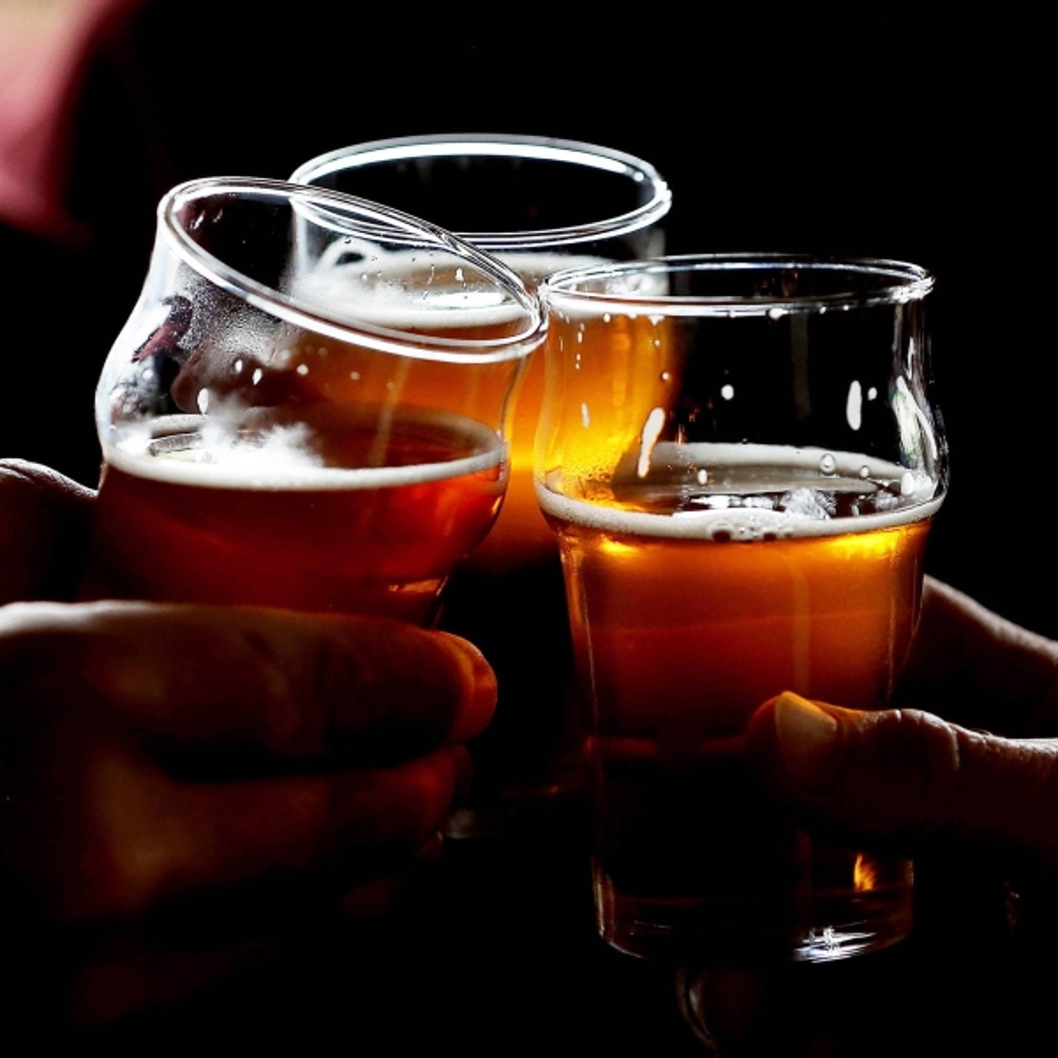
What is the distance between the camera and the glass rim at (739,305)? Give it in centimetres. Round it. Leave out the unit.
38
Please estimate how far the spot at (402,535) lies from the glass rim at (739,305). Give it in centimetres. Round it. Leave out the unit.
7
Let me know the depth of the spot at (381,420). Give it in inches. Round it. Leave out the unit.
15
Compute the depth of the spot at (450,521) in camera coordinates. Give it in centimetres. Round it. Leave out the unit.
38
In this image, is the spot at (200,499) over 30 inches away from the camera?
no
